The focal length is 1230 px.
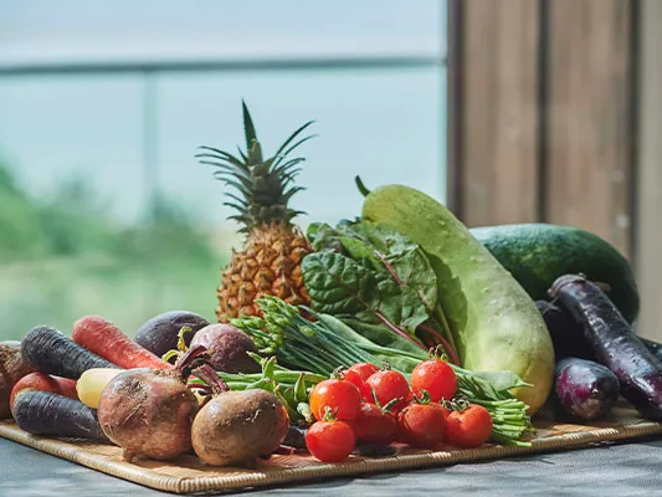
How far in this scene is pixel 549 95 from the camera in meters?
4.31

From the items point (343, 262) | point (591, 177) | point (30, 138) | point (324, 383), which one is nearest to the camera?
point (324, 383)

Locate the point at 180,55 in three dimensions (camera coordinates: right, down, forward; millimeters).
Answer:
(-621, -798, 5079)

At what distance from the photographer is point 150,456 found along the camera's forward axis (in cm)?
183

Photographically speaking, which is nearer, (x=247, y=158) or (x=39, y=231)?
(x=247, y=158)

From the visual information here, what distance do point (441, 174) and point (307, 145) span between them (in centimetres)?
54

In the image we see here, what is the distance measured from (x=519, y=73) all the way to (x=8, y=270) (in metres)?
2.25

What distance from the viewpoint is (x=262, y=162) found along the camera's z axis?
8.38 feet

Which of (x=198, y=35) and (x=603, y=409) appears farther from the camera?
(x=198, y=35)

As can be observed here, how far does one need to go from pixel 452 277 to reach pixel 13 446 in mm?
906

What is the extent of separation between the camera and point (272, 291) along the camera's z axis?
243 centimetres

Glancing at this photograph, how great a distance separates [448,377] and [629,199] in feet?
7.74

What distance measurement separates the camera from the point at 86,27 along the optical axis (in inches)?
207

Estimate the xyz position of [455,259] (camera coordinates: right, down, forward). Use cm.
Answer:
(25, 2, 247)

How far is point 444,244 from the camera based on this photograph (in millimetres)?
2506

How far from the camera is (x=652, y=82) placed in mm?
4140

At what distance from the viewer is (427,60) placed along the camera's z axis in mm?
4486

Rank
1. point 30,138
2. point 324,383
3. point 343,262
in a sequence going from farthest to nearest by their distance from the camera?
1. point 30,138
2. point 343,262
3. point 324,383

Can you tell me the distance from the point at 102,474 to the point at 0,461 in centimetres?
21

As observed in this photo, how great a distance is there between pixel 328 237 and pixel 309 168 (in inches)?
89.8

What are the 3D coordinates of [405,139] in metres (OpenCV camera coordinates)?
(0.29, -0.42, 4.76)

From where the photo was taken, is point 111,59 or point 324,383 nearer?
point 324,383

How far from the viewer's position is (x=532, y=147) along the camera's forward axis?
14.1 ft
